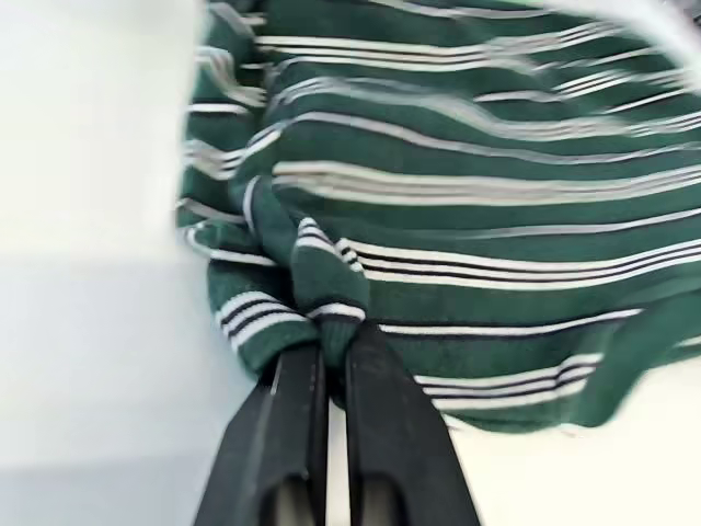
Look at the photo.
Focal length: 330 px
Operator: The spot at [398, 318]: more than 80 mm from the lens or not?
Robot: Yes
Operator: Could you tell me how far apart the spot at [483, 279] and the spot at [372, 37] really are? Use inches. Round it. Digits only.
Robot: 5
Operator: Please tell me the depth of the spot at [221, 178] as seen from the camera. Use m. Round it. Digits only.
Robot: 0.12
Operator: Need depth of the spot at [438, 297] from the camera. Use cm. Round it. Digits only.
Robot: 13
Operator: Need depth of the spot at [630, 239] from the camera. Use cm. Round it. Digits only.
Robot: 16
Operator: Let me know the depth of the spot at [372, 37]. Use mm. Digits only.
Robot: 168
